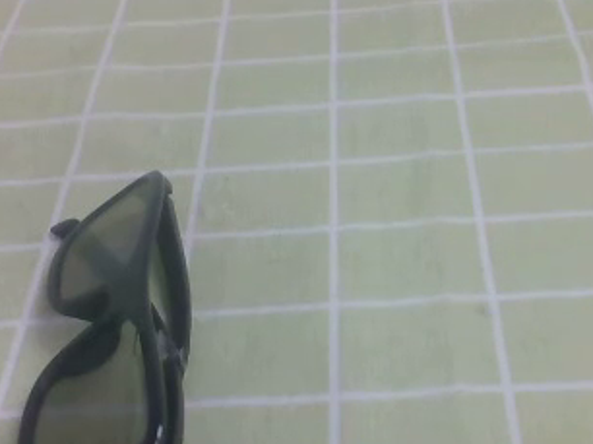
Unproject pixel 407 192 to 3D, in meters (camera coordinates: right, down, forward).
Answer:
(0.038, -0.010, 0.402)

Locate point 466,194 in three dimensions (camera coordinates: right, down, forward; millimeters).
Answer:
(57, -9, 398)

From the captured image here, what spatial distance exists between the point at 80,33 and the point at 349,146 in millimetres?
167

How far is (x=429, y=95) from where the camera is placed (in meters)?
0.461

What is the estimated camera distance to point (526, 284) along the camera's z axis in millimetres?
358

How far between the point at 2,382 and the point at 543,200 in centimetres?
18.3

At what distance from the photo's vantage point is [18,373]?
1.145 ft

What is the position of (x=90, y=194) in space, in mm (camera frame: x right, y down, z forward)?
(-73, -9, 419)

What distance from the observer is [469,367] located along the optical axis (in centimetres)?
33.2

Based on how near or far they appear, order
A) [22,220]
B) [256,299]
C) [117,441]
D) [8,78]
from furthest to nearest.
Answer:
[8,78] → [22,220] → [256,299] → [117,441]

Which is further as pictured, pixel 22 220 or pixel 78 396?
pixel 22 220

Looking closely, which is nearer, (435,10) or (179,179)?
(179,179)

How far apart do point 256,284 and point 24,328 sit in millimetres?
73

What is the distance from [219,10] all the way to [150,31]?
0.034m

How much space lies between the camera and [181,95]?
0.480m

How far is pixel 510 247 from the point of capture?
37.2 centimetres

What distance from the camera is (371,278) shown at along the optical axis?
367 millimetres

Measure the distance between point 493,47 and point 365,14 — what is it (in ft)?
0.218

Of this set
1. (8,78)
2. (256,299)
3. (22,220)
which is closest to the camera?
(256,299)

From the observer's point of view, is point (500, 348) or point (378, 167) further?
point (378, 167)

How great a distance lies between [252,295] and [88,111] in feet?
0.471

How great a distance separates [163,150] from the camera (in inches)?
17.29

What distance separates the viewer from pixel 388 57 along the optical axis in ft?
1.615
